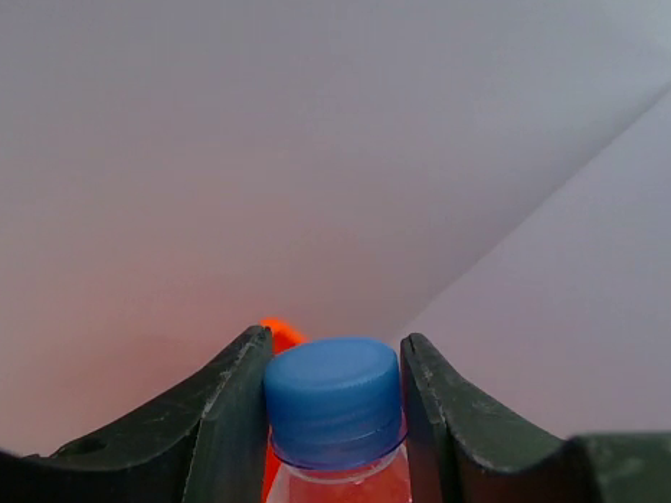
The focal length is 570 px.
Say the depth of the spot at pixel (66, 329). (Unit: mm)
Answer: 570
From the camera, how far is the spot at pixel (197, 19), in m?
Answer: 0.442
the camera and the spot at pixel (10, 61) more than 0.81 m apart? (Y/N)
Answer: N.
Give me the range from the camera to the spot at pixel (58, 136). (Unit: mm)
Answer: 448
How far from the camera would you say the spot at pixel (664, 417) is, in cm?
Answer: 60.0
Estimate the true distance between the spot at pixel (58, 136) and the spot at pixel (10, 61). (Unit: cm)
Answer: 6.2
